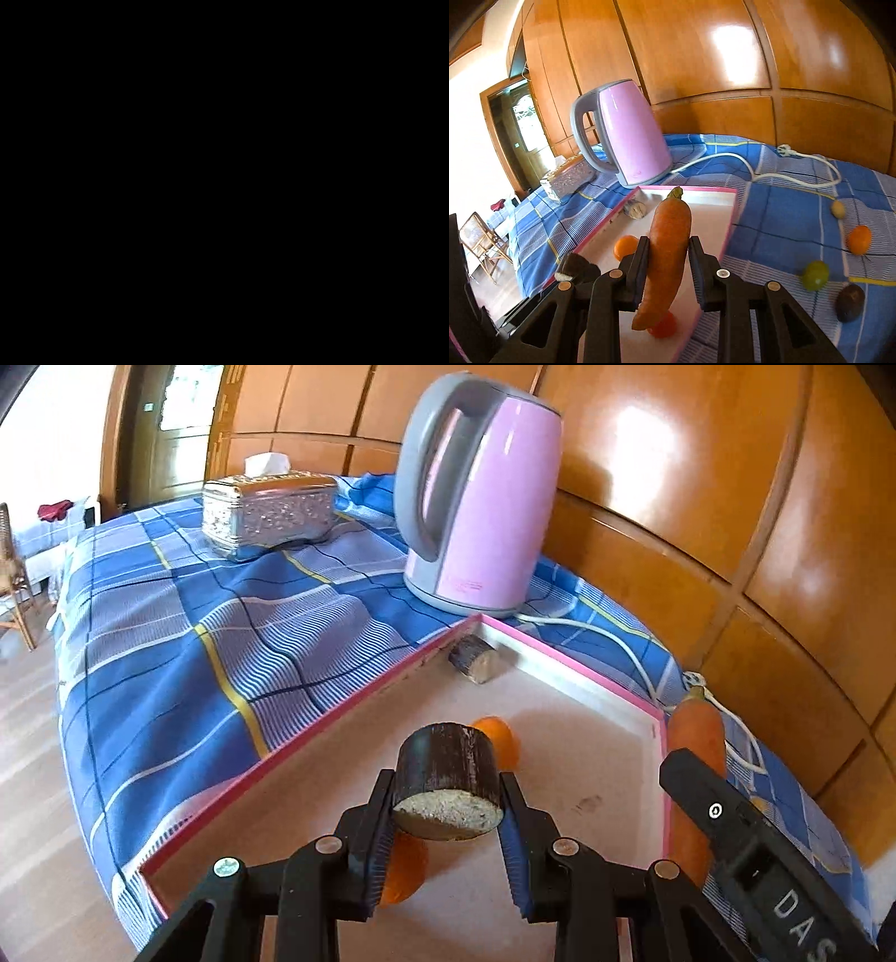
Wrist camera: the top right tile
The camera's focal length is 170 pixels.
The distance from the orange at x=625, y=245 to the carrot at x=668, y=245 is 5 in.
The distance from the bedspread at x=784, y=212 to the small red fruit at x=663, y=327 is 9 in.
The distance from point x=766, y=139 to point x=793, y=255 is 13 in.
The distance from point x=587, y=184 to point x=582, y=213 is 7 in.
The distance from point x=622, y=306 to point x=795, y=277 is 7 in.
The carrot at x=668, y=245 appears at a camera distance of 4 in.
